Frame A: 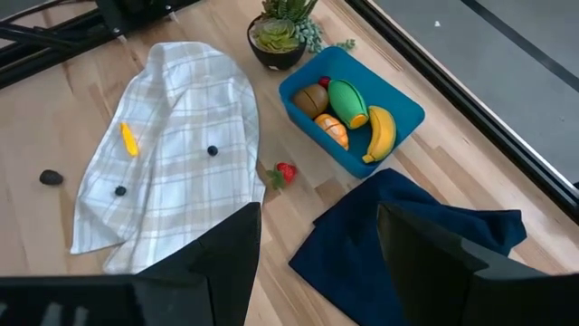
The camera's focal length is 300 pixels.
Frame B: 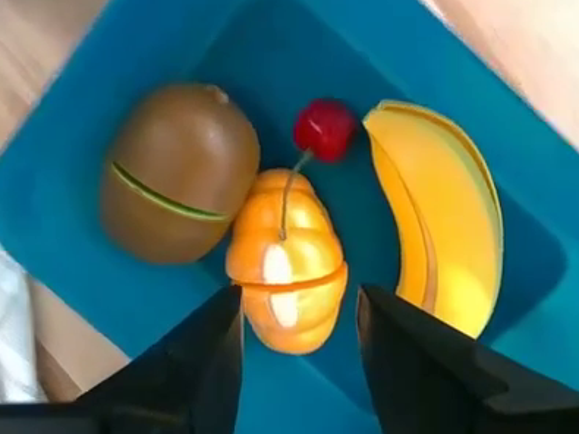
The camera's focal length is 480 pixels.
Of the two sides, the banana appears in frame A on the right.
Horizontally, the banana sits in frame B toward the right.
